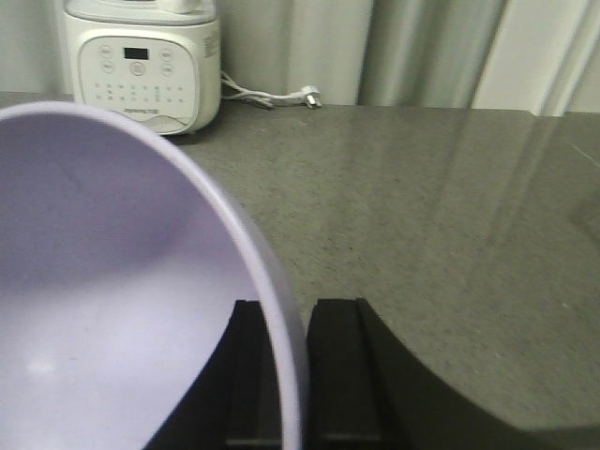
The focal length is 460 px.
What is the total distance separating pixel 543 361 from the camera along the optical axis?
0.417 metres

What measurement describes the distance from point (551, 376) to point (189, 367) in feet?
1.230

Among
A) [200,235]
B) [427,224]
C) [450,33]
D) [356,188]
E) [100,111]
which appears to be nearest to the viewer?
[100,111]

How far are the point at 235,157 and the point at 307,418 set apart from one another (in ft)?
1.976

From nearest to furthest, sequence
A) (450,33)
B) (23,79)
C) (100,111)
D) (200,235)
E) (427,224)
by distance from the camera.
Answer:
(100,111), (200,235), (427,224), (23,79), (450,33)

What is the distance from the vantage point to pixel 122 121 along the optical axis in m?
0.104

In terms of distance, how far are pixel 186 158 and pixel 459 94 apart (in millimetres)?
883

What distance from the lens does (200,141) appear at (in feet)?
2.268

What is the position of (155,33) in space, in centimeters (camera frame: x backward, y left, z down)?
(-58.1, 18.0, -22.0)

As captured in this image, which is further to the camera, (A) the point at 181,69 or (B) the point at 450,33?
(B) the point at 450,33

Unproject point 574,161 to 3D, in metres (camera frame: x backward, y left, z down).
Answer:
(-0.755, -0.444, -0.077)

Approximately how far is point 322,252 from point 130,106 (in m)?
0.332

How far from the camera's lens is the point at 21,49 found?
74.5cm

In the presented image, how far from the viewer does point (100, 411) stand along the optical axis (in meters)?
0.146

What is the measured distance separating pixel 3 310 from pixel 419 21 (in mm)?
810

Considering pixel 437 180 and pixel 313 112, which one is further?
pixel 313 112

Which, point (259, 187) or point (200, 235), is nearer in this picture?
point (200, 235)

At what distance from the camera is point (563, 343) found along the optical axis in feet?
1.431

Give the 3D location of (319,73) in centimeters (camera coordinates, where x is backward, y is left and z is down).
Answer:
(-83.1, -3.5, -24.3)

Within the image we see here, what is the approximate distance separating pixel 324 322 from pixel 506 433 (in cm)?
4.5

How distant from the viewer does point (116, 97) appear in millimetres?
615

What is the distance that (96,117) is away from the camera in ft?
0.350

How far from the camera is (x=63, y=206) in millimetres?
138
